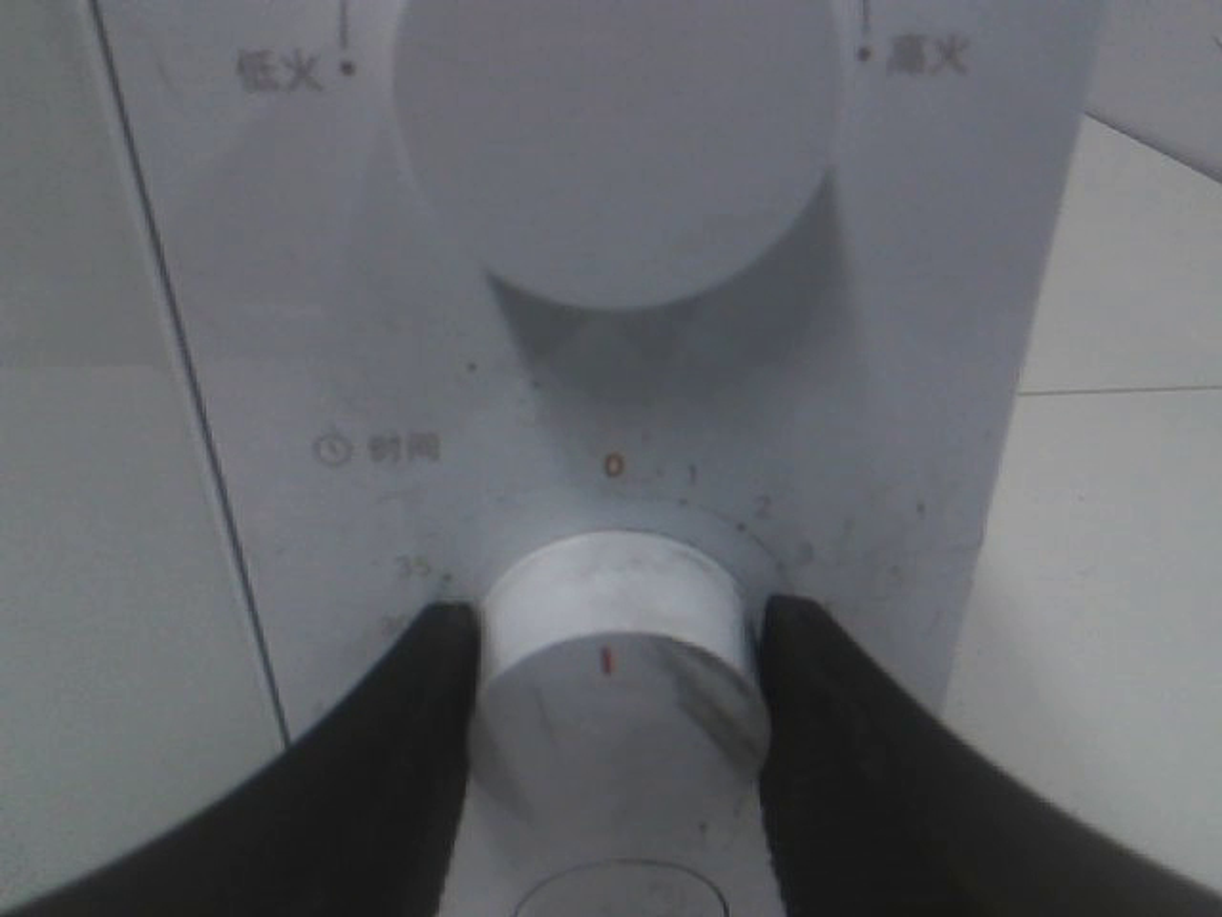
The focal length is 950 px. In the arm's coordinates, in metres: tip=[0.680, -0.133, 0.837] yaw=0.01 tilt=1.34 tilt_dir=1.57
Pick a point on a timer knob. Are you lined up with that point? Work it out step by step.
Timer knob: pixel (611, 669)
Where the gripper would land if it went straight down: (612, 669)
Gap right in the image ~ -0.001 m
Gap up in the image ~ -0.009 m
Image right, in the arm's axes = (cos(yaw), sin(yaw)) = (cos(0.01), sin(0.01)) = (1.000, 0.010)
Image up, in the arm's axes = (-sin(yaw), cos(yaw)) = (-0.010, 1.000)
Move = gap right * image right + gap up * image up = -0.001 * (1.000, 0.010) + (-0.009) * (-0.010, 1.000) = (-0.001, -0.009) m
Goal = tip + move = (0.680, -0.133) + (-0.001, -0.009) = (0.679, -0.142) m
Length of the move = sqrt((-0.001)**2 + (-0.009)**2) = 0.009 m
Lined up (within 0.02 m)? 0.009 < 0.02, so yes
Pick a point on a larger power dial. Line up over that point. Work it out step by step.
Larger power dial: pixel (621, 134)
Where the gripper would land if it went straight down: (612, 669)
Gap right in the image ~ -0.002 m
Gap up in the image ~ -0.004 m
Image right, in the arm's axes = (cos(yaw), sin(yaw)) = (cos(0.01), sin(0.01)) = (1.000, 0.010)
Image up, in the arm's axes = (-sin(yaw), cos(yaw)) = (-0.010, 1.000)
Move = gap right * image right + gap up * image up = -0.002 * (1.000, 0.010) + (-0.004) * (-0.010, 1.000) = (-0.002, -0.004) m
Goal = tip + move = (0.680, -0.133) + (-0.002, -0.004) = (0.678, -0.137) m
Length of the move = sqrt((-0.002)**2 + (-0.004)**2) = 0.004 m
Lined up already (within 0.02 m)? 0.004 < 0.02, so yes
